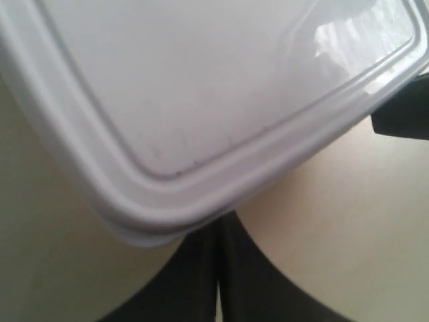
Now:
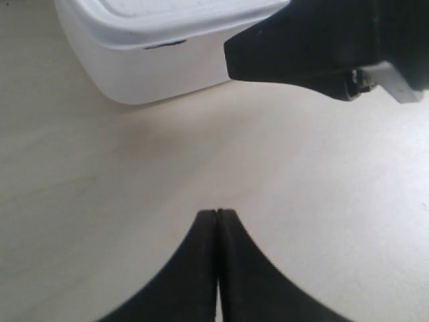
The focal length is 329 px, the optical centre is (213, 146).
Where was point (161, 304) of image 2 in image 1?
on the gripper
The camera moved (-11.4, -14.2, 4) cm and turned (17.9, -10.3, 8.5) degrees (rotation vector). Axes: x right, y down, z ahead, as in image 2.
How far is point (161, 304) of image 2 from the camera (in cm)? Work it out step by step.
Match in image 1: it moves with the camera, so can't triangulate
Estimated depth ≈ 6.3 cm
